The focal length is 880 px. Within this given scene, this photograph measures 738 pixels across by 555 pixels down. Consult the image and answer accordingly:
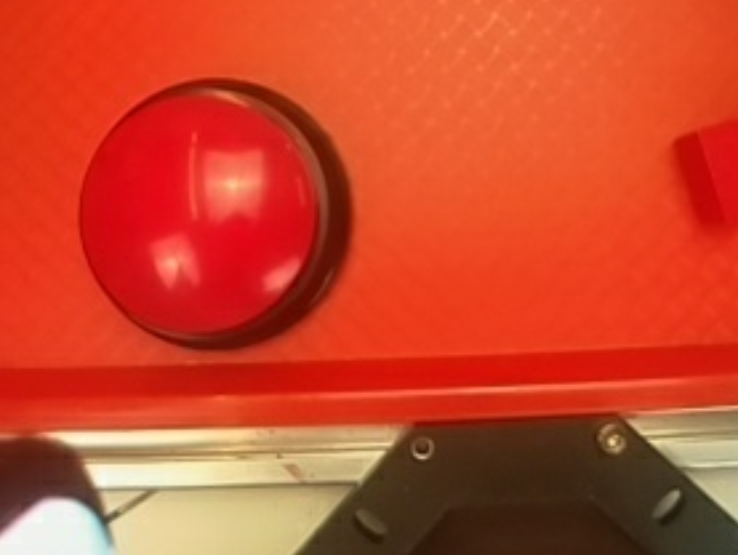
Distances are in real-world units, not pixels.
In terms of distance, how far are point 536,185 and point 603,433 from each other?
0.083m

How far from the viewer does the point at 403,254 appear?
0.296 metres

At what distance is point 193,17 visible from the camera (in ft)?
0.982

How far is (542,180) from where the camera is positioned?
0.959ft

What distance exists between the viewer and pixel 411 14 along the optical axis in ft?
0.963

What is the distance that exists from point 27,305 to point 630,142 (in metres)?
0.211

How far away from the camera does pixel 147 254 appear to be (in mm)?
269

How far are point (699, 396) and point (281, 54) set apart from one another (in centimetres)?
17.8

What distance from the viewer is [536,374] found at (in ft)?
0.930

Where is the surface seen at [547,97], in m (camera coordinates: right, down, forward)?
(0.060, -0.060, 0.291)

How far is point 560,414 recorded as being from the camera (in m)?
0.280

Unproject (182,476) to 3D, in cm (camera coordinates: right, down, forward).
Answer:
(-6.4, 6.8, 31.5)

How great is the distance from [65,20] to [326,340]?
14.3 cm

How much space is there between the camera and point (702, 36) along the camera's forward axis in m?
0.287

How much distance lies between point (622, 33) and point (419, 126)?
77 mm

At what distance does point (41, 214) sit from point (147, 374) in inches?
2.59

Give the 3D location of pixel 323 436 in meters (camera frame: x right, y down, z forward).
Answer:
(-0.016, 0.054, 0.310)

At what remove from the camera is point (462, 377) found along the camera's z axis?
0.942 feet
